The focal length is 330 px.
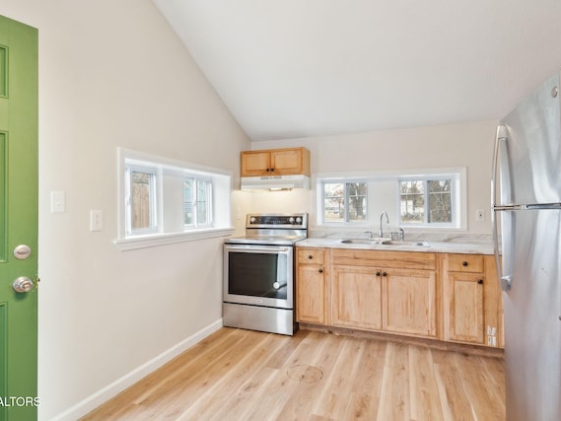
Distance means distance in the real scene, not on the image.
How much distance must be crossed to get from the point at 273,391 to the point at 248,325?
114 cm

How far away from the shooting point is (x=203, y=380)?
2294mm

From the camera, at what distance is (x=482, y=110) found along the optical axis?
3108 millimetres

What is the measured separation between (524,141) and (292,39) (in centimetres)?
189

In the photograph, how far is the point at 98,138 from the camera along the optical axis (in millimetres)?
1953

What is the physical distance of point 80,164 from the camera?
6.04 ft

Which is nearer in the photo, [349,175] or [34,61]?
[34,61]

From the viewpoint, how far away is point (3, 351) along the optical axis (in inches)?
51.4

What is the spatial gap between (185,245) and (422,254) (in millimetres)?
2049

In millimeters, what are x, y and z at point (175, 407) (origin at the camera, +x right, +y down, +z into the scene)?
(-645, 1201, 1965)

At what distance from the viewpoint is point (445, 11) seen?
7.48 feet

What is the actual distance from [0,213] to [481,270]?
3.16 m

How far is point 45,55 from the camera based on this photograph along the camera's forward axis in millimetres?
1664

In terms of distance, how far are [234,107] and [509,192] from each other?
267cm

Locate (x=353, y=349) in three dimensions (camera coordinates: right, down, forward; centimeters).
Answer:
(63, 121, 287)

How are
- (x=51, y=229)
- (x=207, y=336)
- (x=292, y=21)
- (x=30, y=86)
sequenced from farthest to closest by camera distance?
(x=207, y=336) > (x=292, y=21) > (x=51, y=229) > (x=30, y=86)

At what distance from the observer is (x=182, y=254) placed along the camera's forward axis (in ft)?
9.05

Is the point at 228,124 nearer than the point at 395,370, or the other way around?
the point at 395,370

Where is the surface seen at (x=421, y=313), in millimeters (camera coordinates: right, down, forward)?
(1217, 888, 2884)

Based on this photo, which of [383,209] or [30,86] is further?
[383,209]

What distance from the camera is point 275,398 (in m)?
2.09

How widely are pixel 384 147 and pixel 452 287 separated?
5.09 feet

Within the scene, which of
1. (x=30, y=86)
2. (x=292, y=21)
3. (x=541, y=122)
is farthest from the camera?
(x=292, y=21)
